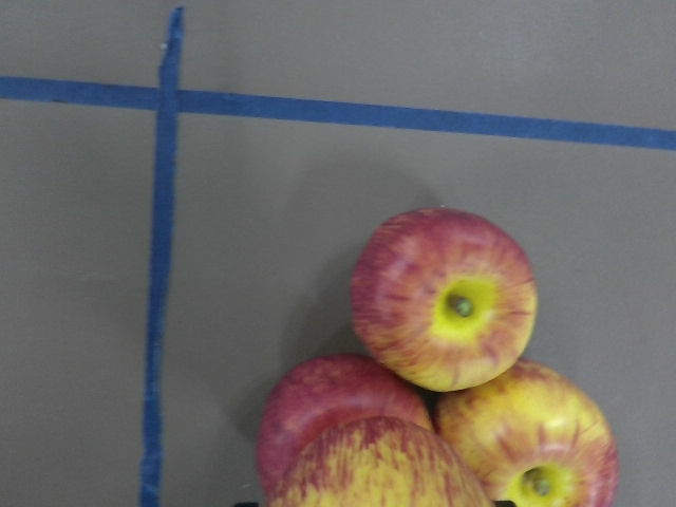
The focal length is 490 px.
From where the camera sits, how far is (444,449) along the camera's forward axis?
0.472ft

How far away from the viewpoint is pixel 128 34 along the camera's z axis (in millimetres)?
210

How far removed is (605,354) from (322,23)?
0.209 meters

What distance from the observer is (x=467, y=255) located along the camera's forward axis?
174 millimetres

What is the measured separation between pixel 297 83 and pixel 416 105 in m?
0.055

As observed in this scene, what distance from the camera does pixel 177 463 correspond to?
22.9 centimetres

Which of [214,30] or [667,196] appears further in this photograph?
[667,196]

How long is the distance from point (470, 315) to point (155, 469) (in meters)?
0.162

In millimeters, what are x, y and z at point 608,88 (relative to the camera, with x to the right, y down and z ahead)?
(129, -80, 232)

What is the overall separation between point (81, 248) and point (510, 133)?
202mm

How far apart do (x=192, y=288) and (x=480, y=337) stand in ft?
0.415

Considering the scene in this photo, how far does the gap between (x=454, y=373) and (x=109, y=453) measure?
0.163 m

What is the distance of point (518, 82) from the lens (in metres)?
0.228

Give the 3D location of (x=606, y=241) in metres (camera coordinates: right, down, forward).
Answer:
(0.131, -0.007, 0.239)

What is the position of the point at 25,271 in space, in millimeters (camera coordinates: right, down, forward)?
(-138, 7, 216)

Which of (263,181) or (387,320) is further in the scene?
(263,181)

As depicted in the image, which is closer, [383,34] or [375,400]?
[375,400]

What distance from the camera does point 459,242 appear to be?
6.86 inches

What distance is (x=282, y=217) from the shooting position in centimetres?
22.3

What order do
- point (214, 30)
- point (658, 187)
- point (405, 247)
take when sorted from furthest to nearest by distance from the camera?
point (658, 187) → point (214, 30) → point (405, 247)

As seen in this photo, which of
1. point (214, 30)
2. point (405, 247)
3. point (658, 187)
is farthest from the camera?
point (658, 187)

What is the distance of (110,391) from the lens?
22.3 cm

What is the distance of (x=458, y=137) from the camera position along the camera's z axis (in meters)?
0.228
